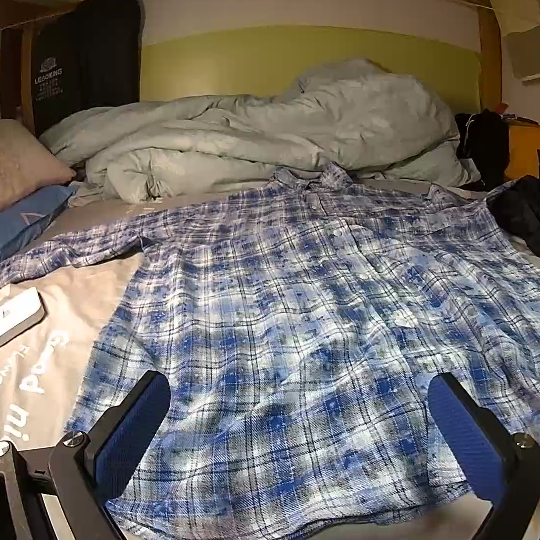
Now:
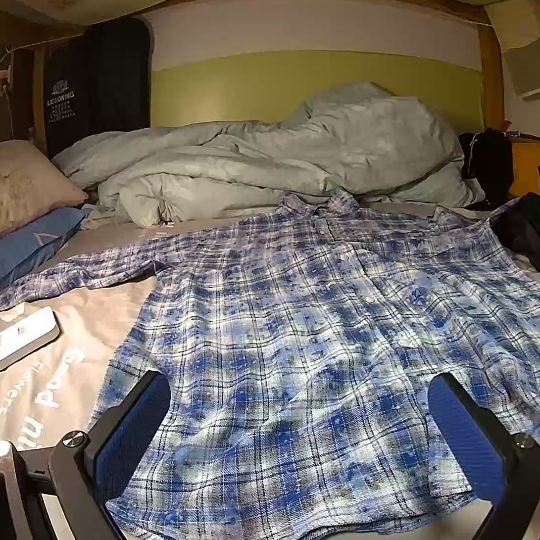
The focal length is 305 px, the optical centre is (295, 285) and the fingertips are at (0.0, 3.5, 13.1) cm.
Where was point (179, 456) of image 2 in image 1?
[166, 443]
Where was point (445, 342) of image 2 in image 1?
[443, 322]
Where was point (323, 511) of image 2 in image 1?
[320, 502]
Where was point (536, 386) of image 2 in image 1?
[535, 372]
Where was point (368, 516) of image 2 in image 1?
[367, 507]
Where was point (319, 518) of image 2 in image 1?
[315, 510]
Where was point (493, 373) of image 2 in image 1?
[492, 357]
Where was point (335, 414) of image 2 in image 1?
[330, 397]
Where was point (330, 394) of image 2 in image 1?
[324, 375]
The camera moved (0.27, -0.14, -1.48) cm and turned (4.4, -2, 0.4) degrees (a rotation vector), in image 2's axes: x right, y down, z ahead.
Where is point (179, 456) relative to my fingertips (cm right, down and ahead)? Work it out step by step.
Match in image 1: (166, 443)
Lens distortion: too large to triangulate
Depth ≈ 20.2 cm
Right of the camera ≈ -9.3 cm
Down from the camera ≈ 13.6 cm
Offset = (right, down, depth) - fingertips = (-9.3, 13.6, 20.2) - (0.0, 3.5, 13.1) = (-9.3, 10.1, 7.1) cm
Is that point where the fingertips would close? no
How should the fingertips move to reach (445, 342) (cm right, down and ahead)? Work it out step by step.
Match in image 1: (443, 322)
Lens distortion: too large to triangulate
Depth ≈ 28.9 cm
Right of the camera ≈ 15.8 cm
Down from the camera ≈ 6.0 cm
Offset = (right, down, depth) - fingertips = (15.8, 6.0, 28.9) - (0.0, 3.5, 13.1) = (15.8, 2.5, 15.8) cm
Is that point where the fingertips would close? no
